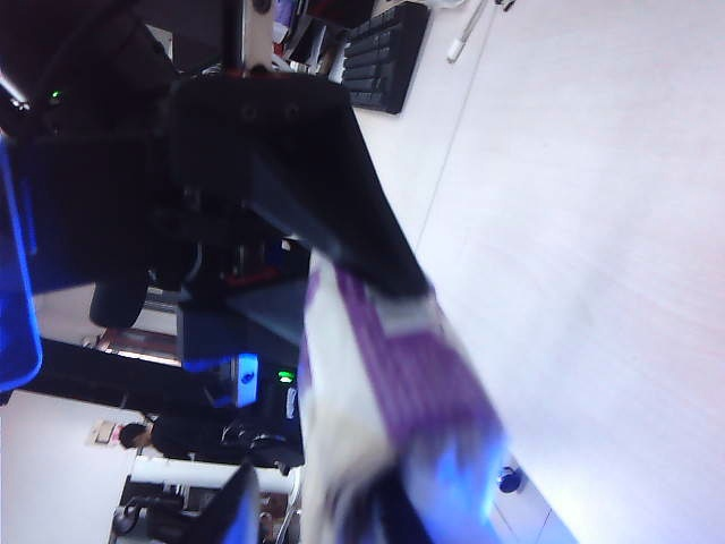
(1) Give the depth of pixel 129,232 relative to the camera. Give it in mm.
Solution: 178 mm.
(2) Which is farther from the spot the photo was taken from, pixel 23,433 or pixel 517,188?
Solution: Pixel 23,433.
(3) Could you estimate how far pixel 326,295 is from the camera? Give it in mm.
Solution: 128 mm.
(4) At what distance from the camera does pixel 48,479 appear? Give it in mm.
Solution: 4290 mm.
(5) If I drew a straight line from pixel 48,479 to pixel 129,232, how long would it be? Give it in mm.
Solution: 5166 mm.
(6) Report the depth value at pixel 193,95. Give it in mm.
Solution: 144 mm.
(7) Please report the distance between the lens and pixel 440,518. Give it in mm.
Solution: 91 mm.
